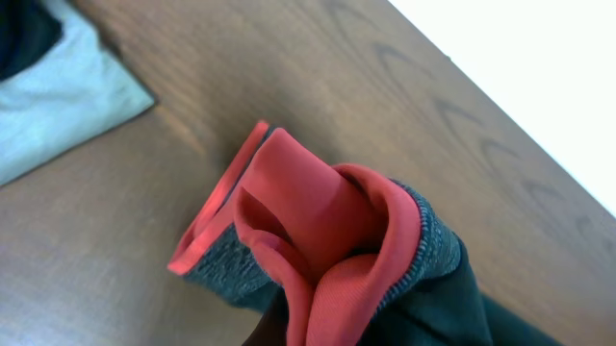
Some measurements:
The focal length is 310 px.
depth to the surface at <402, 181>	35 cm
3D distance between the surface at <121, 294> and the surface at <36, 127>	11 cm
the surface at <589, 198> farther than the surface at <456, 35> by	12 cm
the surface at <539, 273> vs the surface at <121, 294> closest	The surface at <121, 294>
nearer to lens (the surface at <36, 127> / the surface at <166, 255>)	The surface at <36, 127>
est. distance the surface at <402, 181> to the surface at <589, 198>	45 cm
